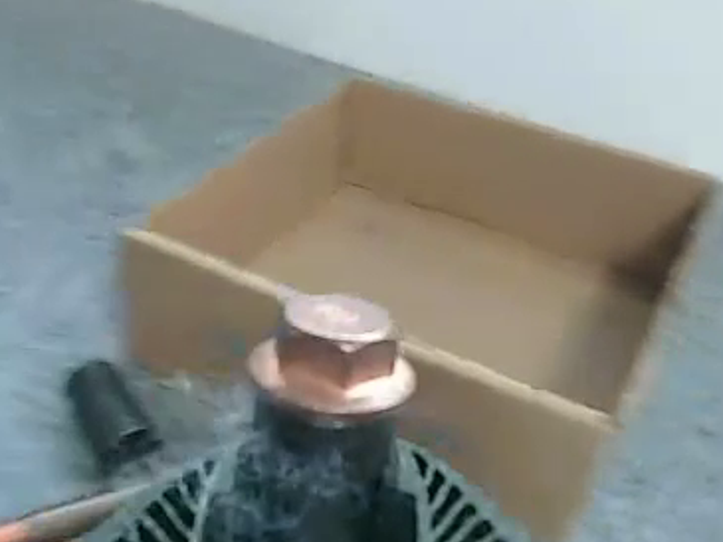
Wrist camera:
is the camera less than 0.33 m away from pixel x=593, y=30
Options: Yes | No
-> No
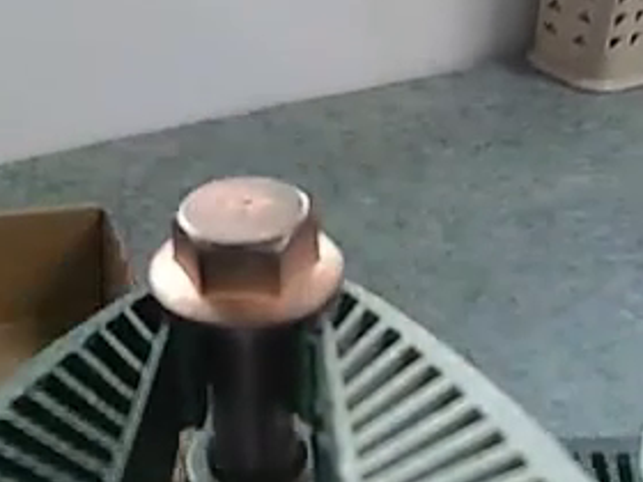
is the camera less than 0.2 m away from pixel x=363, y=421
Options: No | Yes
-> Yes
